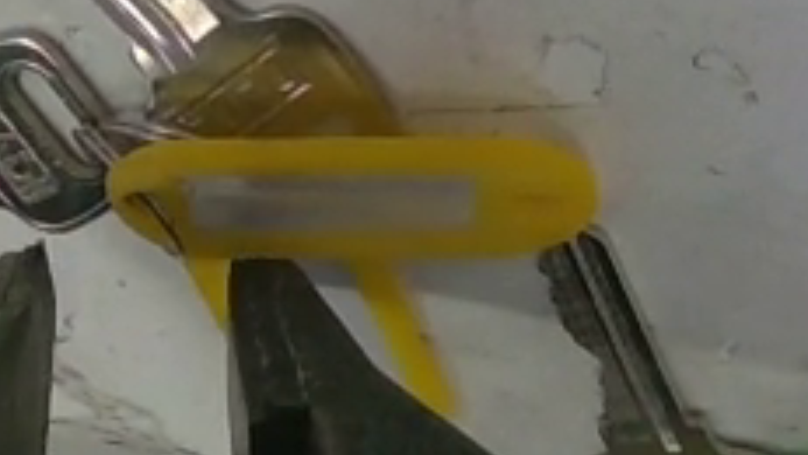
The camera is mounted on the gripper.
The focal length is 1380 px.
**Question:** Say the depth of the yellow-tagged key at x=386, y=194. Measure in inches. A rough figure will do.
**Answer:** 5 inches

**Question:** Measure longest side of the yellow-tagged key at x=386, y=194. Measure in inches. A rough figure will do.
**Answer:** 2 inches

